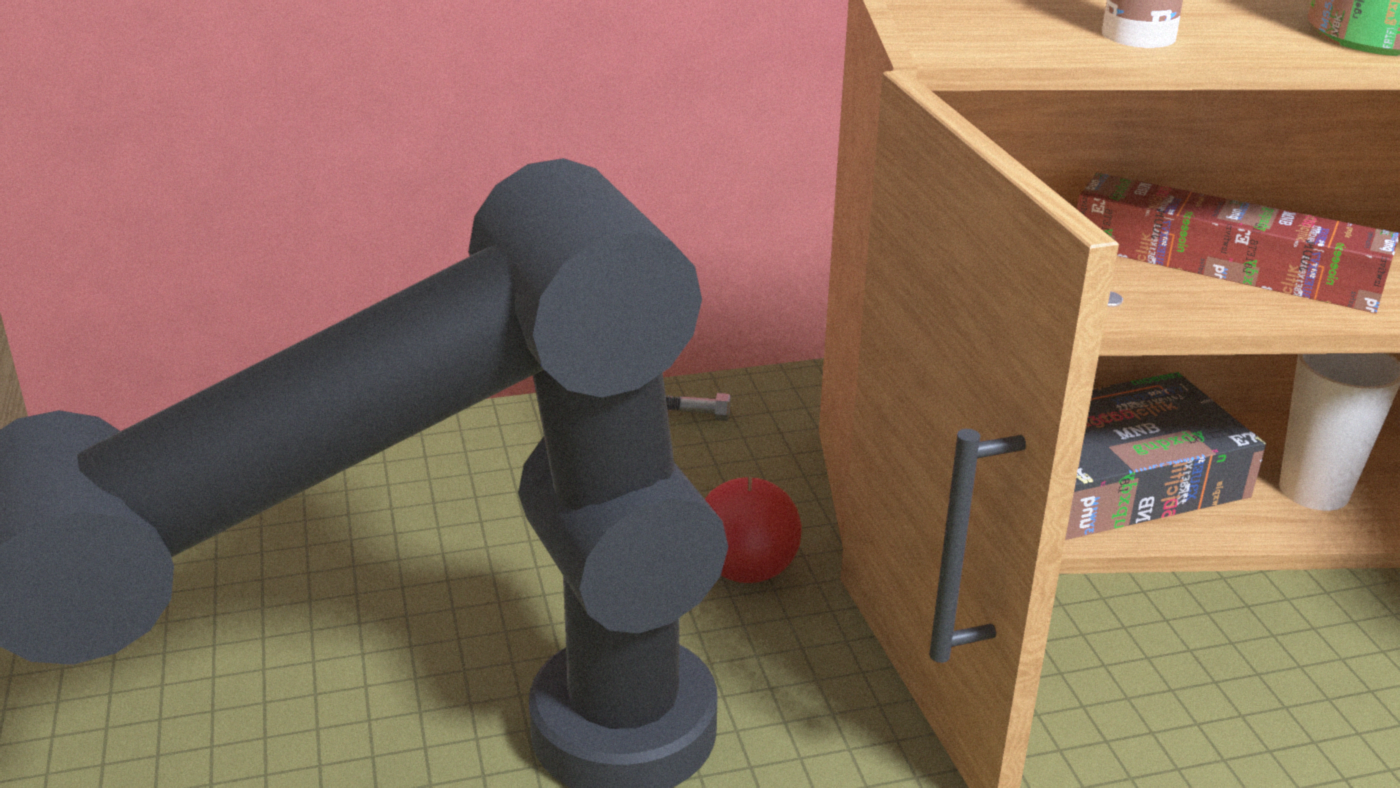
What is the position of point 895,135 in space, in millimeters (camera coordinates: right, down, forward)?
(107, -142, 819)

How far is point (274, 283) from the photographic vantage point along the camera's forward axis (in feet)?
4.891

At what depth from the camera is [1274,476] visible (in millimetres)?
1107

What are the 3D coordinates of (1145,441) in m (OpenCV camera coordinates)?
(0.315, 0.034, 1.056)

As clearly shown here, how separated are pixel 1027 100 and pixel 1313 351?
256 millimetres

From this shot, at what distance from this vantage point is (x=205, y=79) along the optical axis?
1.370 meters

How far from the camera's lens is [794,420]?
1.185 m

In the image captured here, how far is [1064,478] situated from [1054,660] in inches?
11.00

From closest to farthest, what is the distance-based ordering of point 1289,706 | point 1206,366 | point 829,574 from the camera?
1. point 1289,706
2. point 829,574
3. point 1206,366

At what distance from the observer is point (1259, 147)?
1.061m

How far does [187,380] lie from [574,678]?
2.728 feet

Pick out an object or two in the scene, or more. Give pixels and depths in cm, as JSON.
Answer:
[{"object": "bolt", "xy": [702, 405], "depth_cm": 117.9}, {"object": "box", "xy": [1242, 241], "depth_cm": 97.7}]

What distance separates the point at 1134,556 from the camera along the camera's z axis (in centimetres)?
102.3

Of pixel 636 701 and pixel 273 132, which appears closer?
pixel 636 701

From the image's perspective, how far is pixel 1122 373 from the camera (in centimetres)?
115.7

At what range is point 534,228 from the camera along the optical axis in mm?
687

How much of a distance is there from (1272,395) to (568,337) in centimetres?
71.2

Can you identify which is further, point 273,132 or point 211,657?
point 273,132
